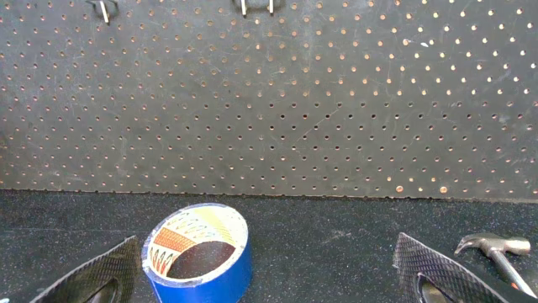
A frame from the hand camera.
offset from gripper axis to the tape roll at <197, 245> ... left by 3.1 inches / down by 6.0 inches
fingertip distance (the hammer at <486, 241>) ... 10.9 inches
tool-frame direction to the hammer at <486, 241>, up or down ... down
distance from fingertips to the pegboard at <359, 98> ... 9.7 inches
